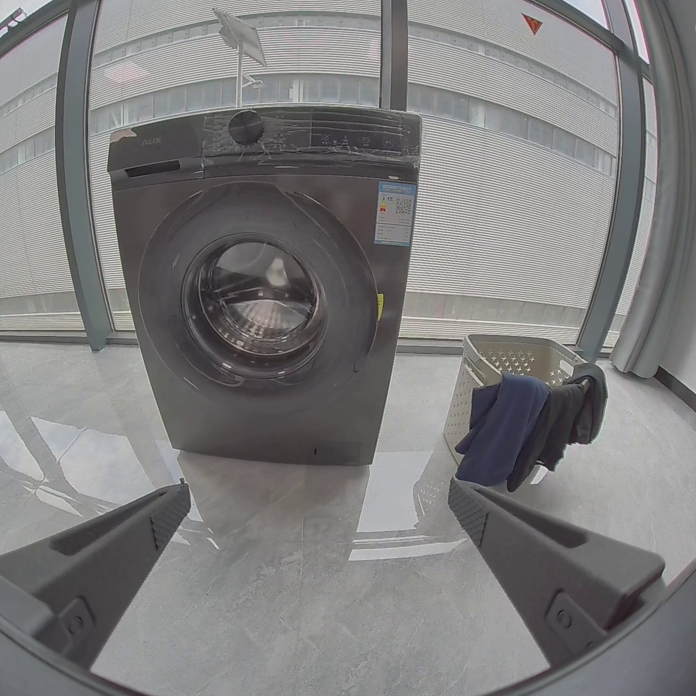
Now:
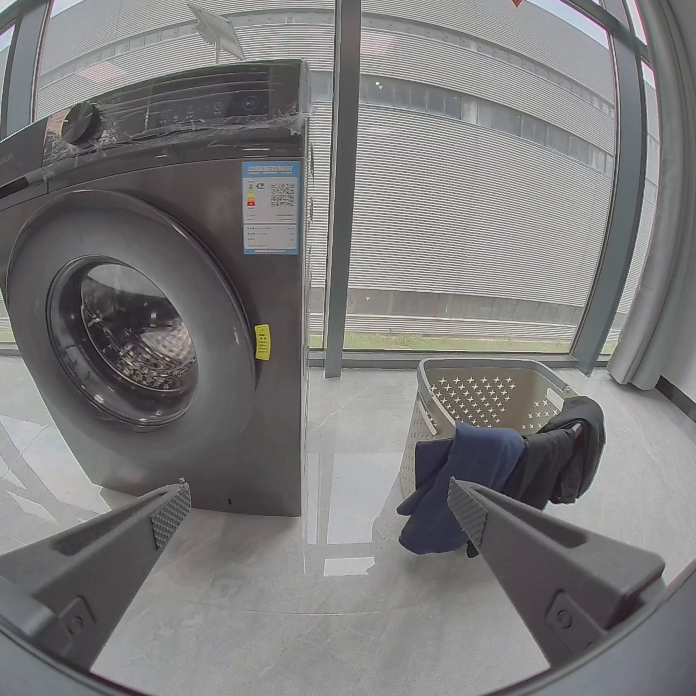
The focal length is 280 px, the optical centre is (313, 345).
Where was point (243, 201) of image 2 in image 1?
[377, 207]
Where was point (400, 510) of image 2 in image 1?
[457, 449]
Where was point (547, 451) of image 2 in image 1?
[565, 398]
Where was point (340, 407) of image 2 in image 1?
hidden
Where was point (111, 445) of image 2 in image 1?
[214, 404]
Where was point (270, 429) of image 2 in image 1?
[367, 379]
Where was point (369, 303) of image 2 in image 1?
hidden
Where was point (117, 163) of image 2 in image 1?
[281, 166]
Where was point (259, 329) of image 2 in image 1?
[376, 297]
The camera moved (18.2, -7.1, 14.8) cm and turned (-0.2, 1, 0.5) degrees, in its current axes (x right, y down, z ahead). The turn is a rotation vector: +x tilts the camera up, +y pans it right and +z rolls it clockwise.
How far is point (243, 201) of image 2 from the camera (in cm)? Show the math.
Same point in image 1: (377, 207)
Lens distortion: too large to triangulate
Depth by eye ~ 29.8 cm
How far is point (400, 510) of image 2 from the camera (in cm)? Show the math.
Same point in image 1: (457, 449)
Lens distortion: too large to triangulate
Depth by eye ~ 49.4 cm
